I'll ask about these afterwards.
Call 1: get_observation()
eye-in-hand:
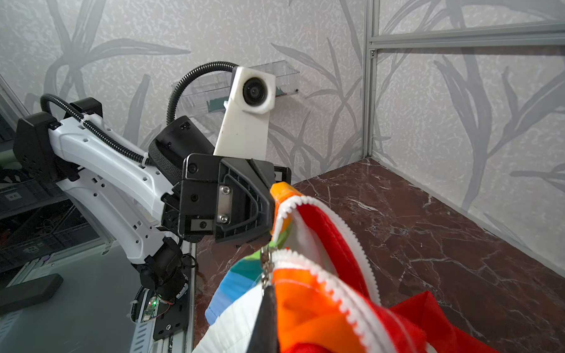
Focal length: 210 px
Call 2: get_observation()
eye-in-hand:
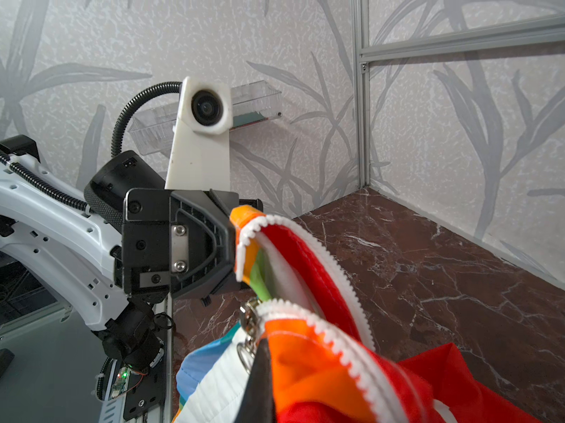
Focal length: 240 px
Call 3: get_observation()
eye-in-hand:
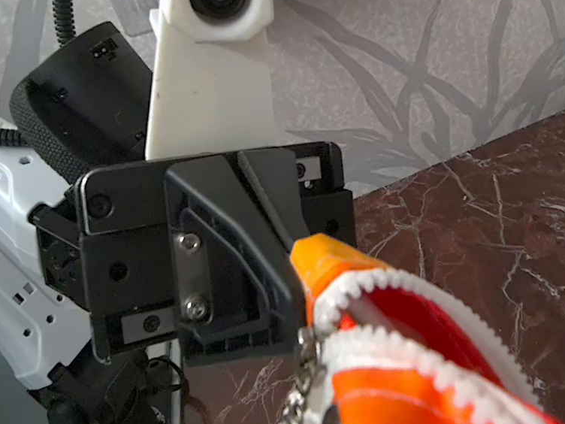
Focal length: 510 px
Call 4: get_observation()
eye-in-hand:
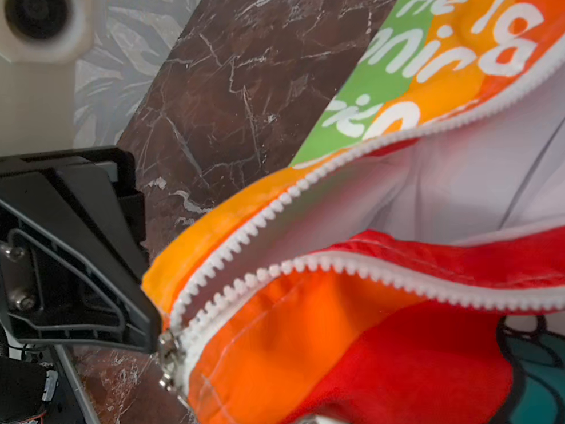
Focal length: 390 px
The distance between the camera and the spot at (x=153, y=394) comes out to 33.9 centimetres.
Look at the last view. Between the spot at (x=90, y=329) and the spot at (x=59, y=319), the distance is 2.1 centimetres.
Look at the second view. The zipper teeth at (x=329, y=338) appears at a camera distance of 7.1 centimetres.
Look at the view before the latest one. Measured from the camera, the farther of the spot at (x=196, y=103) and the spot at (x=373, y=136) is the spot at (x=373, y=136).
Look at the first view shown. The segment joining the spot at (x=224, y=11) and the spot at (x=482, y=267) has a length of 83.9 centimetres.
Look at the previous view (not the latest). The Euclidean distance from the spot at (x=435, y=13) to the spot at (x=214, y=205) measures 68.0 centimetres.
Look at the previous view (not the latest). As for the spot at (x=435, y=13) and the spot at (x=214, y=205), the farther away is the spot at (x=435, y=13).
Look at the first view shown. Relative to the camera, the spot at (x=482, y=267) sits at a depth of 45.6 centimetres.
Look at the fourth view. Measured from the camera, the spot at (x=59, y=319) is 14.9 centimetres away.
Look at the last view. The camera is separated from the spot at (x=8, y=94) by 14.5 centimetres.
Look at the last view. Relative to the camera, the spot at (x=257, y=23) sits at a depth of 54.4 centimetres.
